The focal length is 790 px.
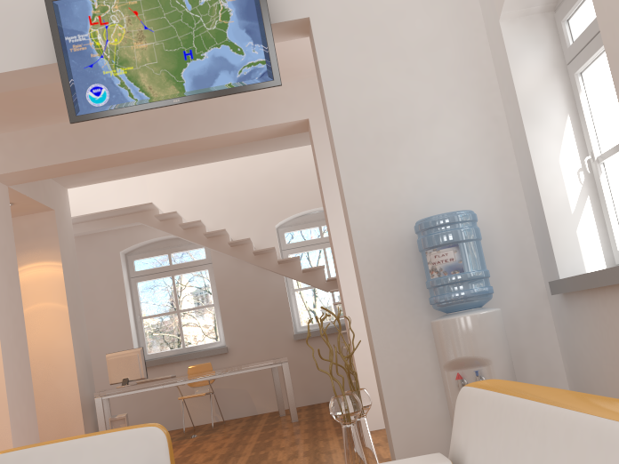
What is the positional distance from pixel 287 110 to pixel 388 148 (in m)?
2.73

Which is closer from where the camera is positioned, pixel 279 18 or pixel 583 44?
pixel 583 44

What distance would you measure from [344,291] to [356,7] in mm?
3001

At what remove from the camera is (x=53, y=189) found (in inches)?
380

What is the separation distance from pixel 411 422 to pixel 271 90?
392cm

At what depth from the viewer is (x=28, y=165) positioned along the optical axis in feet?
24.8

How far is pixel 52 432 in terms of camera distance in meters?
9.20

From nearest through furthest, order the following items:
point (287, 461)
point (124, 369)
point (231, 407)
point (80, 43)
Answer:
point (80, 43) → point (287, 461) → point (124, 369) → point (231, 407)

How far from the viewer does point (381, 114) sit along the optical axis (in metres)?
5.11

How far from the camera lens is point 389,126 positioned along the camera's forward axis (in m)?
5.09

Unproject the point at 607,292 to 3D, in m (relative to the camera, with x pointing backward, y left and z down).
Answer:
(-3.98, -1.49, 0.30)

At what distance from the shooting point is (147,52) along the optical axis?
5.00 meters

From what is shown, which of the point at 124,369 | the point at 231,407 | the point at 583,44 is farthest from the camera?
the point at 231,407

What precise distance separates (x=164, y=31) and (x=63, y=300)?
17.4ft

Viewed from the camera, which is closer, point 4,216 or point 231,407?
point 4,216

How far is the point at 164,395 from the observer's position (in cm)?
1114

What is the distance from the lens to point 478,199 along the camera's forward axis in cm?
503

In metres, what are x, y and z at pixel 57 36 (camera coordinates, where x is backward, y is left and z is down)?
(-4.95, 1.60, -1.24)

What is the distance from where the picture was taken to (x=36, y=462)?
3692 millimetres

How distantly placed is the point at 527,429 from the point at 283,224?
9.74 metres

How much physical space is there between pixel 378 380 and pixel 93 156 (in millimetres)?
3950

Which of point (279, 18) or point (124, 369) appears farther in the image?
point (124, 369)

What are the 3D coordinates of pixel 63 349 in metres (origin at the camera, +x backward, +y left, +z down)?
(-9.33, 2.92, 1.40)
